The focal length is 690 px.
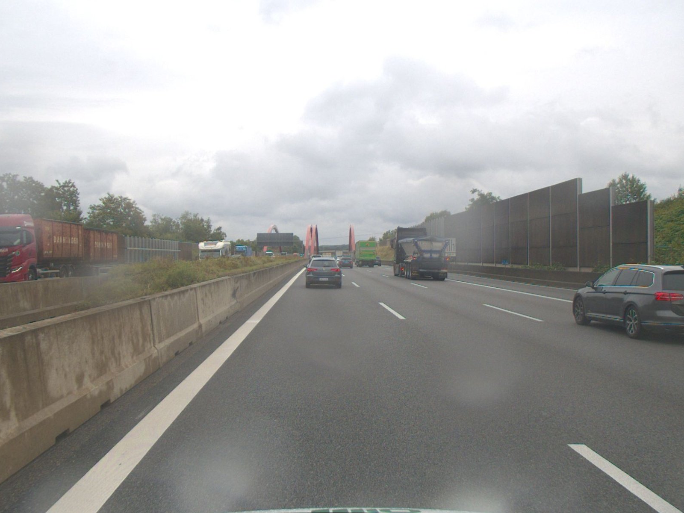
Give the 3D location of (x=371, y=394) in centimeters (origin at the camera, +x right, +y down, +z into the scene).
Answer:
(33, 147, 772)

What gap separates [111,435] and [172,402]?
1.24m

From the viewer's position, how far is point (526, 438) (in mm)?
6001

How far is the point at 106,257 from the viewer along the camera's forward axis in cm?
5086

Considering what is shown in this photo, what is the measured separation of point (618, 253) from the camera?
3746 cm

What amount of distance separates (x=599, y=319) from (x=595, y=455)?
11.0 metres

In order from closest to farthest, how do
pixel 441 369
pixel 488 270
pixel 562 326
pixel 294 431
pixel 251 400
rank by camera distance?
pixel 294 431 → pixel 251 400 → pixel 441 369 → pixel 562 326 → pixel 488 270

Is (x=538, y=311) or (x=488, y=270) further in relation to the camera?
(x=488, y=270)

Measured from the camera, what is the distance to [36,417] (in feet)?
16.8

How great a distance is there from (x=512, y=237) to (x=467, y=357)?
4793 centimetres

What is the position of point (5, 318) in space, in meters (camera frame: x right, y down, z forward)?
(-6.72, 1.17, 13.68)

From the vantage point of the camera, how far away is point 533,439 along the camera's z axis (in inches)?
236

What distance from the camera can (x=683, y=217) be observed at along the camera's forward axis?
42470 millimetres

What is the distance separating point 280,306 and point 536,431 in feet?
48.8

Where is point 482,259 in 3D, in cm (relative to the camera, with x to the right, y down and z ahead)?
(1370, 25, 6789)

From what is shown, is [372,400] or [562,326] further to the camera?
[562,326]

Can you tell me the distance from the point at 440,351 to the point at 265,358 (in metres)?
2.86

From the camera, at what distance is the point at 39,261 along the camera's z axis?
125 feet

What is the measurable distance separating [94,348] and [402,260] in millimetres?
50106

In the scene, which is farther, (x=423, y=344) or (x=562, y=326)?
(x=562, y=326)

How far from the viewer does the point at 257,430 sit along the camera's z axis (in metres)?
6.21

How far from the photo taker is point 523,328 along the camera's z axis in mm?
15344

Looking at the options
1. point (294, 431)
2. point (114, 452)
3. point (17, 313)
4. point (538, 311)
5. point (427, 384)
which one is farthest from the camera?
point (538, 311)
